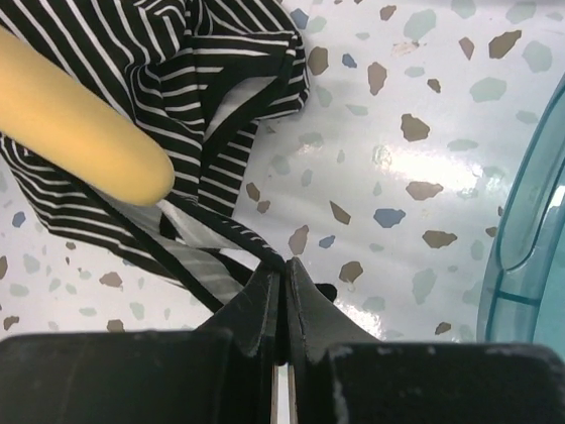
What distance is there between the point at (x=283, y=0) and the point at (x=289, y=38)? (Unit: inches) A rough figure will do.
3 inches

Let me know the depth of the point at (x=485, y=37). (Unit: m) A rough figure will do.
0.23 metres

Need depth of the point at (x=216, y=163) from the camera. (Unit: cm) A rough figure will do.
28 centimetres

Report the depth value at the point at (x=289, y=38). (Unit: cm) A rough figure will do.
21 centimetres

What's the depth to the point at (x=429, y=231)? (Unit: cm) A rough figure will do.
24 centimetres

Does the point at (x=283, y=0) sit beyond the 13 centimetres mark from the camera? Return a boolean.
true

